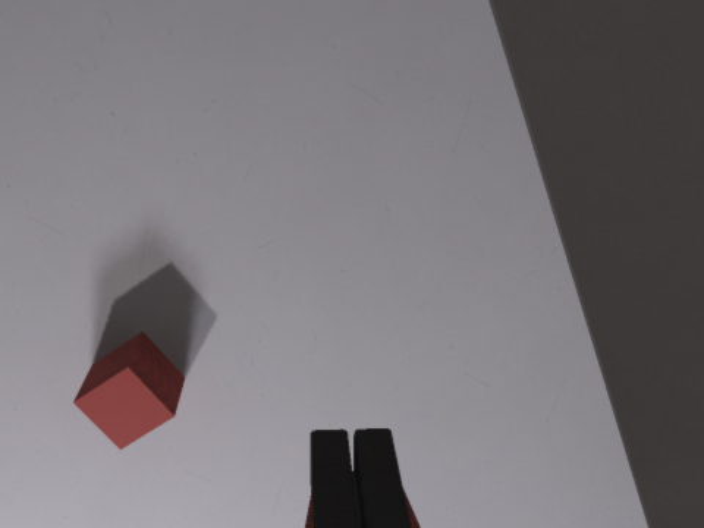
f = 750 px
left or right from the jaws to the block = left
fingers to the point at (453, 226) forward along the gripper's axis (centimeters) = 23.4
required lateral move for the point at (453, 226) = right
